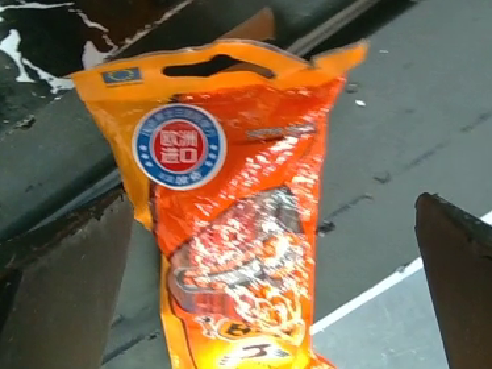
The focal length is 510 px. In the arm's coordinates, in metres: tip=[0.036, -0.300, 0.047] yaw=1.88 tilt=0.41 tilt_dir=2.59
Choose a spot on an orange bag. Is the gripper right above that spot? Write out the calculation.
Orange bag: at (219, 153)
Going straight down, the gripper lands at: (268, 187)
Offset right in the image ≈ -0.014 m
Offset up in the image ≈ 0.015 m
Image right, in the arm's axes = (cos(yaw), sin(yaw)) = (cos(1.88), sin(1.88)) = (-0.304, 0.953)
Image up, in the arm's axes = (-sin(yaw), cos(yaw)) = (-0.953, -0.304)
Move = offset right × image right + offset up × image up = -0.014 × (-0.304, 0.953) + 0.015 × (-0.953, -0.304) = (-0.010, -0.018) m
New position = tip + move = (0.036, -0.300) + (-0.010, -0.018) = (0.026, -0.318) m
Distance to move = √((-0.010)² + (-0.018)²) = 0.021 m
Lined up (within 0.02 m)? 0.021 ≥ 0.02, so no
